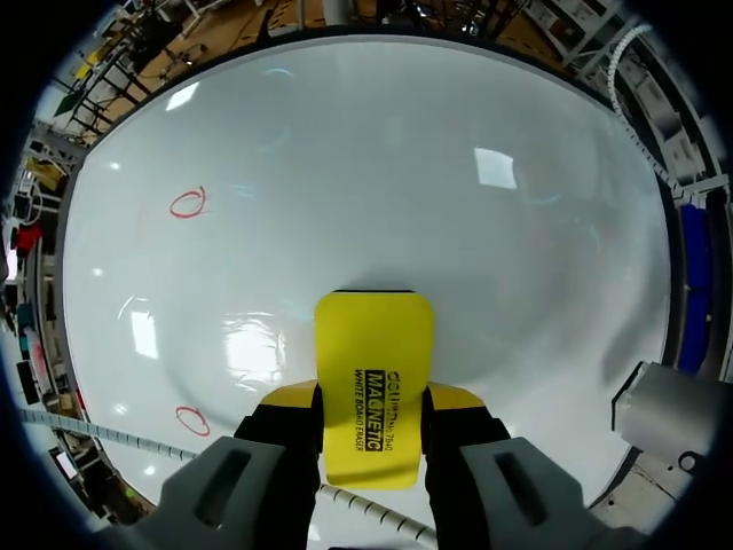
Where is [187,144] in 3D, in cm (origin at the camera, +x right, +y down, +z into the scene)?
(-14.6, -10.7, 12.5)

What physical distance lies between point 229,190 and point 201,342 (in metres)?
0.098

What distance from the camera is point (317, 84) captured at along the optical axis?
12.5 cm

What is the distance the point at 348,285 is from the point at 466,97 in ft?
0.499

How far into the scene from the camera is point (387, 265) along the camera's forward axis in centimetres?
12.4

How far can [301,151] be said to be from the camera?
0.125 meters

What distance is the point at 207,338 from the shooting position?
0.406 feet

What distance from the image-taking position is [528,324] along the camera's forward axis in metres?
0.123

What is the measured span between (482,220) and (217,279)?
0.522 feet

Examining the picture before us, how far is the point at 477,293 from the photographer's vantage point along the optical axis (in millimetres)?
123

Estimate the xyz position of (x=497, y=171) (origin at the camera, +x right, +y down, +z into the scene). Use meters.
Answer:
(0.077, -0.067, 0.123)

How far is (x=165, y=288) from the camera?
0.408 ft

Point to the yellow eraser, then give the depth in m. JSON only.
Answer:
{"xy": [376, 355], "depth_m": 0.090}

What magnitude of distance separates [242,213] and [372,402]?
0.123 m

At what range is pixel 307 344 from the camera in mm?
123
